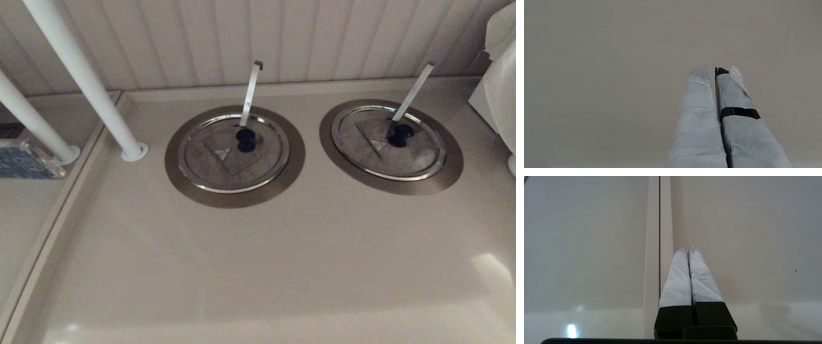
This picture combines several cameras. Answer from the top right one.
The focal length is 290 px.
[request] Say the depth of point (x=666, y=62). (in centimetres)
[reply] 21.0
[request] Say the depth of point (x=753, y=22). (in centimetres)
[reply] 21.7
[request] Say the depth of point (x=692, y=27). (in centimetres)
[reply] 21.9
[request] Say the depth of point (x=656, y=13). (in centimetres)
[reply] 22.7
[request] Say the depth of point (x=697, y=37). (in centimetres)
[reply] 21.6
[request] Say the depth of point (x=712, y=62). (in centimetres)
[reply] 20.8
